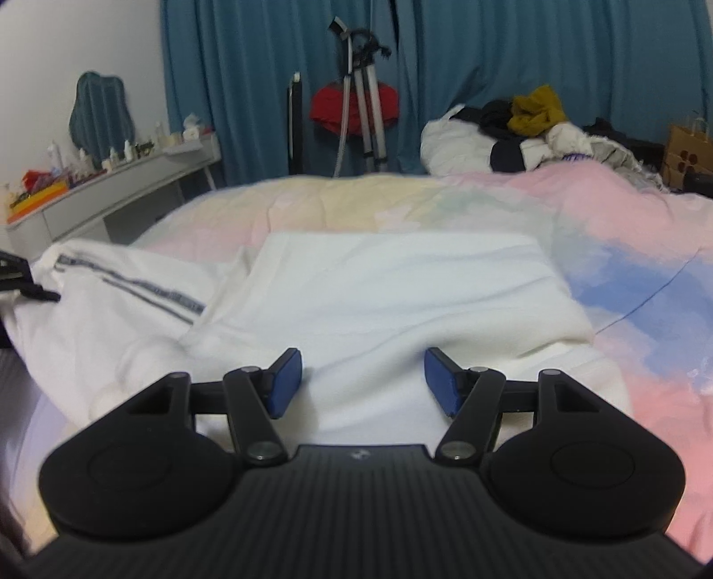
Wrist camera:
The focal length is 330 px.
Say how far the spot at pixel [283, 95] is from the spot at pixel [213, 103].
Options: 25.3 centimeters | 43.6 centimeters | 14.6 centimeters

43.6 centimeters

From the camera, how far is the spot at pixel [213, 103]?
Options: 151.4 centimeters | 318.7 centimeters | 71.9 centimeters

151.4 centimeters

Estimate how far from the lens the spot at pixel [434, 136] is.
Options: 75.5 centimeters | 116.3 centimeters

116.3 centimeters

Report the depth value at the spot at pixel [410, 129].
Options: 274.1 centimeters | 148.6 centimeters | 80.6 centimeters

148.6 centimeters

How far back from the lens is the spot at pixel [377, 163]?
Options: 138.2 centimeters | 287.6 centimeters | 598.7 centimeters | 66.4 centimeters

138.2 centimeters

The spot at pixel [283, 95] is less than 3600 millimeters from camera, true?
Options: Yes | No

Yes

